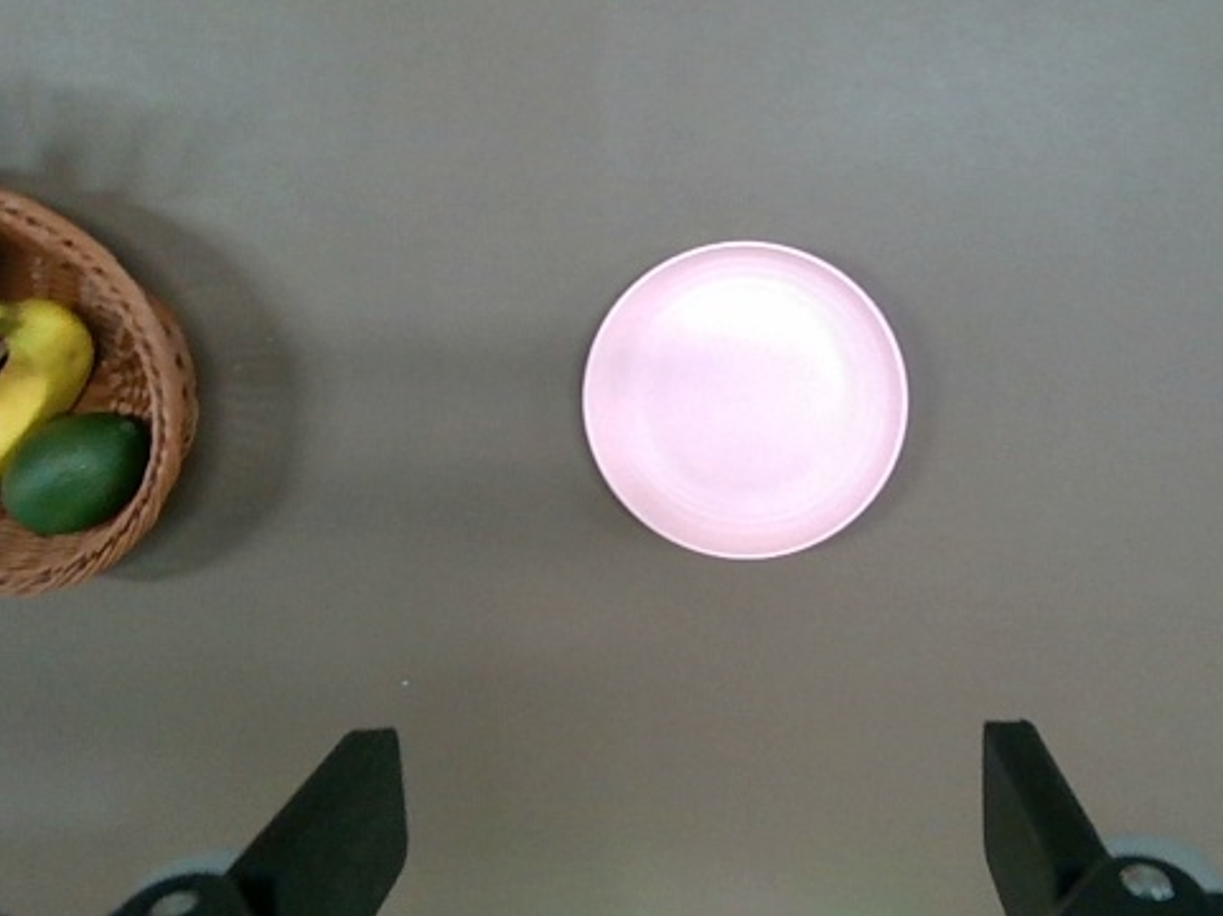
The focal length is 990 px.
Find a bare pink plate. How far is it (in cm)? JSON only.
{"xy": [746, 398], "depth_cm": 61.7}
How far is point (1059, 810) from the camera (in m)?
0.119
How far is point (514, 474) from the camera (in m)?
0.638
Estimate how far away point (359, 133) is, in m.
0.602
